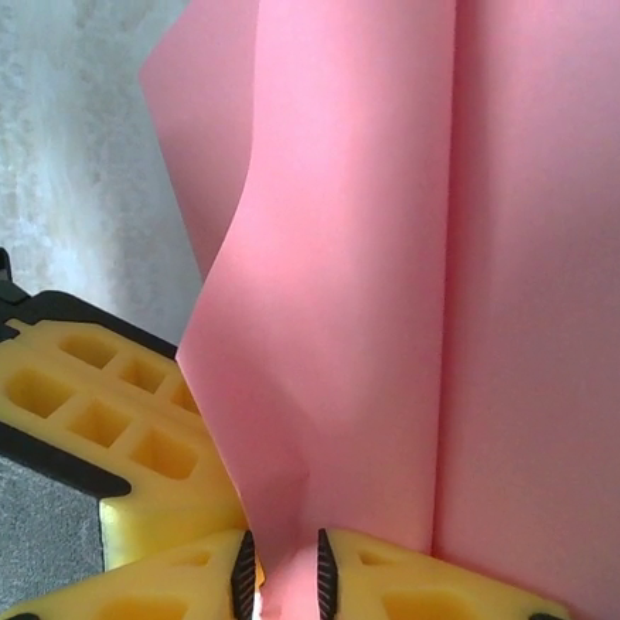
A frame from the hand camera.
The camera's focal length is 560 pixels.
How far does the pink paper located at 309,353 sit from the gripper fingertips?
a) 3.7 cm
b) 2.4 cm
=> a
